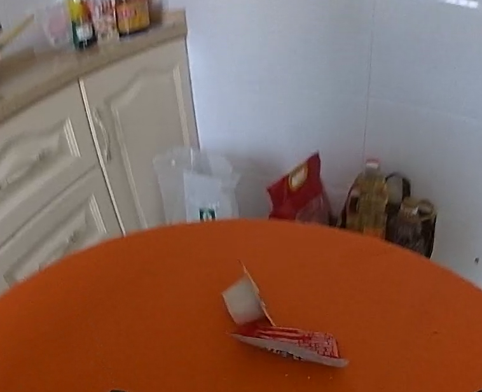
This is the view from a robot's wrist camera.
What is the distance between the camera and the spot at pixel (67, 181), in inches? 32.9
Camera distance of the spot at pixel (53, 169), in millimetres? 793
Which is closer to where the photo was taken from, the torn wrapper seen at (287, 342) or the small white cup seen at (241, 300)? torn wrapper
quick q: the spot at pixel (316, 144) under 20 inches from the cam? No
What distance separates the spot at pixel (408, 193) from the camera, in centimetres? 100.2
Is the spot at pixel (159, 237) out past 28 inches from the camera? No
